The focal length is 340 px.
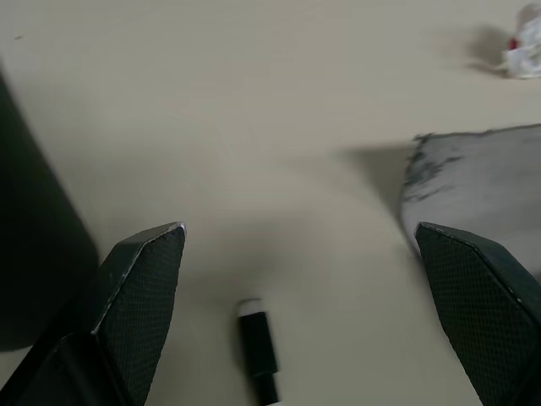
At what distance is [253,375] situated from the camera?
0.424 ft

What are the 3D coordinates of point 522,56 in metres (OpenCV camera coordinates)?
(0.195, -0.116, 0.257)

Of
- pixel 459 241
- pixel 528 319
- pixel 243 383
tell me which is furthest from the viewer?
pixel 243 383

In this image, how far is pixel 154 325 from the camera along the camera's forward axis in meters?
0.076

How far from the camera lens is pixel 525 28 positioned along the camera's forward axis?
0.264 m

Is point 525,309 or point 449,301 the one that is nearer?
point 525,309

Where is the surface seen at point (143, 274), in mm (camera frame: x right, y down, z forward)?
(-27, 15, 71)

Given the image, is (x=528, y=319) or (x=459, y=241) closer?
(x=528, y=319)

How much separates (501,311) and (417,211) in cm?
13.1

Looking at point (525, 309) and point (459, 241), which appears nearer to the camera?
point (525, 309)

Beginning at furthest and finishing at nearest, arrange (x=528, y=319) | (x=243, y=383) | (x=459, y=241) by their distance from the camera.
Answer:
(x=243, y=383) → (x=459, y=241) → (x=528, y=319)

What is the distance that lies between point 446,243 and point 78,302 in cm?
8.3

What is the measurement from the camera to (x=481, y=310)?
70 mm

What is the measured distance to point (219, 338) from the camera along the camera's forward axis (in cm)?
13.6

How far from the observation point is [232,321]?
141mm

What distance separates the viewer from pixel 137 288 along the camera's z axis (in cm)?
6.8

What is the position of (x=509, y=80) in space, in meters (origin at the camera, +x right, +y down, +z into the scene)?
(0.205, -0.108, 0.285)

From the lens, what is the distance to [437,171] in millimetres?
178

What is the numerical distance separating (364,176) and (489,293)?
0.137 metres

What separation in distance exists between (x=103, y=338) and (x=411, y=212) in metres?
0.170

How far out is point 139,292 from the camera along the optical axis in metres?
0.069
